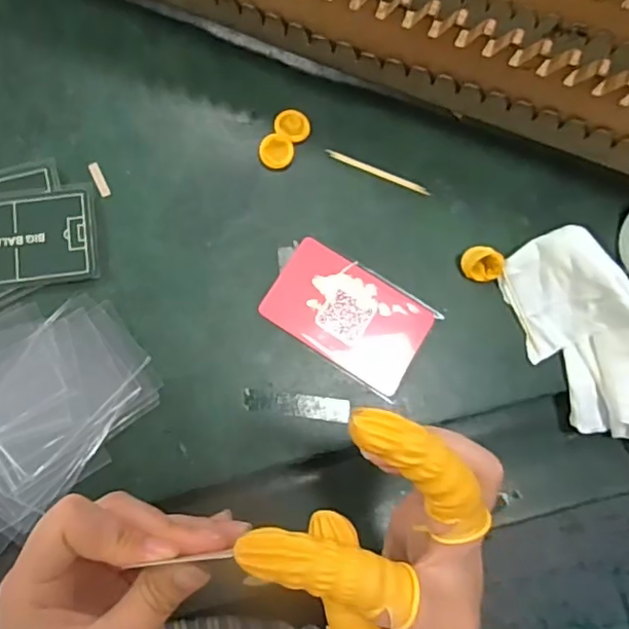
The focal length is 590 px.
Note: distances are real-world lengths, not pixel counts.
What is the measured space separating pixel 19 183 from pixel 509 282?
11.25 inches

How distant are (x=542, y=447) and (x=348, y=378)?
115 mm

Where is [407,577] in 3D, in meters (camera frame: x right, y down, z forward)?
(0.029, 0.088, 0.213)

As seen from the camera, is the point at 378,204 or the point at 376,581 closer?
the point at 376,581

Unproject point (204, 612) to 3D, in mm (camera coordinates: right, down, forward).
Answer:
(-67, 172, 345)

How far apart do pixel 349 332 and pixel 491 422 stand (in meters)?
0.092

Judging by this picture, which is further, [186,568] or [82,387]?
[82,387]

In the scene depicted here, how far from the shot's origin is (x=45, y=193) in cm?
31.8

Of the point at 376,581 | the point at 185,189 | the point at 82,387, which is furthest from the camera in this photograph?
the point at 185,189

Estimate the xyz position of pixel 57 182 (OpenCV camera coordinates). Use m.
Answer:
(-0.150, -0.077, 0.320)

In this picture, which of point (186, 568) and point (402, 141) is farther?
point (402, 141)

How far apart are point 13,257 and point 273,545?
0.217 m

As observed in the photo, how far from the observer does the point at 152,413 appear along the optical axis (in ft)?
1.013

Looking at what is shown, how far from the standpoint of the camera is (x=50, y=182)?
31.9 cm

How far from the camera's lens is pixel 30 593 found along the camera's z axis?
8.20 inches

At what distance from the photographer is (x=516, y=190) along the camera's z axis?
0.374m

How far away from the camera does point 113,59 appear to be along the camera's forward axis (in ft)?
1.143

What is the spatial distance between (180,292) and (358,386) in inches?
4.39

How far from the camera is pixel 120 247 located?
322mm

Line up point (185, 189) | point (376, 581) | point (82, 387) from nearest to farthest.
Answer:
point (376, 581) < point (82, 387) < point (185, 189)

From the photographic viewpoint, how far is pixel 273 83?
1.188ft

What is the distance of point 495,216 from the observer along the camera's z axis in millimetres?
368

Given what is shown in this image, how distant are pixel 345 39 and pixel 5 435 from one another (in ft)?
0.913
